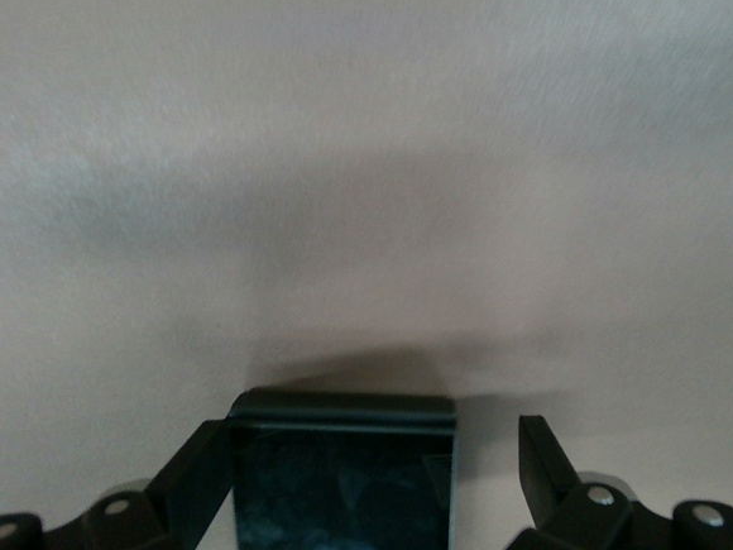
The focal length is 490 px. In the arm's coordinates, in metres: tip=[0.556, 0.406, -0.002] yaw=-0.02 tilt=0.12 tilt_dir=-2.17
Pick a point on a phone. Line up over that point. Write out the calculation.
Phone: at (343, 473)
Going straight down, the gripper lands at: (375, 426)
Offset right in the image ~ -0.008 m
Offset up in the image ~ -0.005 m
Image right, in the arm's axes = (cos(yaw), sin(yaw)) = (cos(-0.02), sin(-0.02)) = (1.000, -0.020)
Image up, in the arm's axes = (-sin(yaw), cos(yaw)) = (0.020, 1.000)
Move = offset right * image right + offset up * image up = -0.008 * (1.000, -0.020) + (-0.005) * (0.020, 1.000) = (-0.008, -0.005) m
New position = tip + move = (0.556, 0.406) + (-0.008, -0.005) = (0.548, 0.401) m
Length of the move = sqrt((-0.008)**2 + (-0.005)**2) = 0.009 m
Lined up before moving (within 0.02 m)? 0.009 < 0.02, so yes
